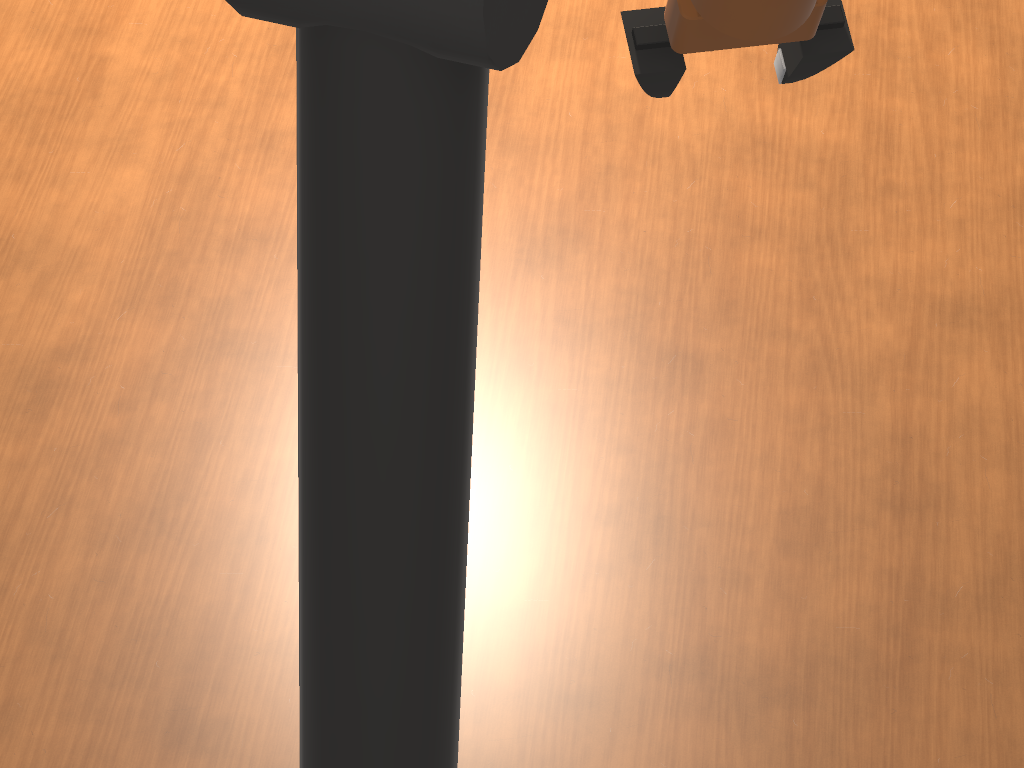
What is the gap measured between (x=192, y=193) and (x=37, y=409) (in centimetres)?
23.4

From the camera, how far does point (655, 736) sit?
1.422m

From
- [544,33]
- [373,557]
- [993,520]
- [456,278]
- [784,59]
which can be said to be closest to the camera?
[456,278]

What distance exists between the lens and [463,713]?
143.4 cm

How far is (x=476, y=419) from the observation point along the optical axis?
161.1 cm

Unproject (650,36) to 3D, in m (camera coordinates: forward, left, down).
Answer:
(1.268, -0.070, -0.175)

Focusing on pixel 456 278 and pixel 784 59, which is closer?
pixel 456 278

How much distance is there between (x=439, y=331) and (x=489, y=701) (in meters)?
0.631

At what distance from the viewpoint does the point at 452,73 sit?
0.787 metres

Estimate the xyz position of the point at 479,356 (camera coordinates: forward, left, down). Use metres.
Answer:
(1.654, 0.021, -0.018)

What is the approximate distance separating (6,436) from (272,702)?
0.285 meters

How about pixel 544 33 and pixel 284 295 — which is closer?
pixel 284 295

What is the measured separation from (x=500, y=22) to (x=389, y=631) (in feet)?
0.828

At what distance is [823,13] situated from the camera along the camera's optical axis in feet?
4.207

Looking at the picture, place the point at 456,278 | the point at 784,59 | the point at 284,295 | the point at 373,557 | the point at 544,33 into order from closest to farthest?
1. the point at 456,278
2. the point at 373,557
3. the point at 784,59
4. the point at 284,295
5. the point at 544,33

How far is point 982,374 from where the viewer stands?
5.385 ft

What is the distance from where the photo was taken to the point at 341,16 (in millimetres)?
767

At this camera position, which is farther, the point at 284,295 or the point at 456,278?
the point at 284,295

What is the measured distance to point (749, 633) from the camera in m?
1.478

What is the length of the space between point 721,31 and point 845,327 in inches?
18.94

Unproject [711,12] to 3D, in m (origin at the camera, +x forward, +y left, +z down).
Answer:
(1.222, -0.097, -0.180)

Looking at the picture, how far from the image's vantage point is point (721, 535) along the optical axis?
1536mm

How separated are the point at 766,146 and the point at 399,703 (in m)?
0.957
